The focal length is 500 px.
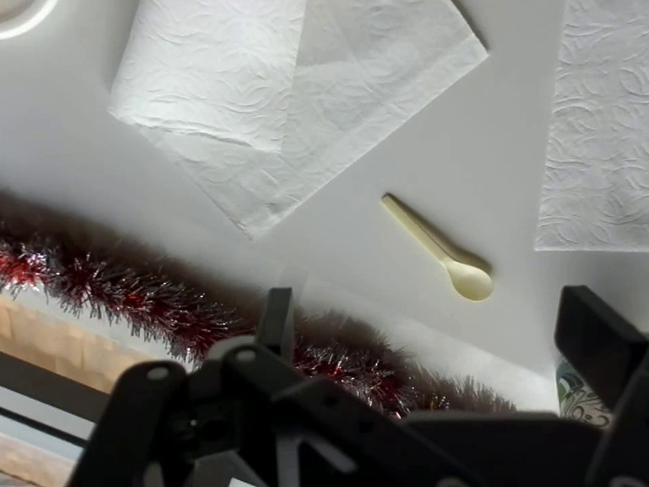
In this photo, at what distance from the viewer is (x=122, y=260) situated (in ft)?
1.876

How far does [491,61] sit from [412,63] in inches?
2.38

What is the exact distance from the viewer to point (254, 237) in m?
0.516

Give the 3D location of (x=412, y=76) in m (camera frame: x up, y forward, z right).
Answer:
(0.135, 0.402, 0.071)

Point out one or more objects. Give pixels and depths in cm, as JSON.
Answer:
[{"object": "pale yellow spoon", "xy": [433, 246], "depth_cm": 47.3}]

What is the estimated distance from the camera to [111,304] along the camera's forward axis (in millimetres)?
574

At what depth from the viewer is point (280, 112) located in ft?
1.430

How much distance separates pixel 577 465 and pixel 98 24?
479 millimetres

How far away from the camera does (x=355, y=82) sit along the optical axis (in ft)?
1.353

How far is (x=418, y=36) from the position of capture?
384 mm

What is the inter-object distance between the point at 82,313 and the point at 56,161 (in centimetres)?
19.2

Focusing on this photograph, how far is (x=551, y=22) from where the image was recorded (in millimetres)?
362

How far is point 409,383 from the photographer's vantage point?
581 millimetres

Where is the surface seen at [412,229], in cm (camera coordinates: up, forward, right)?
(1.3, 47.1, 8.4)

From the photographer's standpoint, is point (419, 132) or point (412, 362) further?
point (412, 362)

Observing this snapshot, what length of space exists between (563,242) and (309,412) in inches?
16.91

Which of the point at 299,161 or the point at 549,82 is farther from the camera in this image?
the point at 299,161
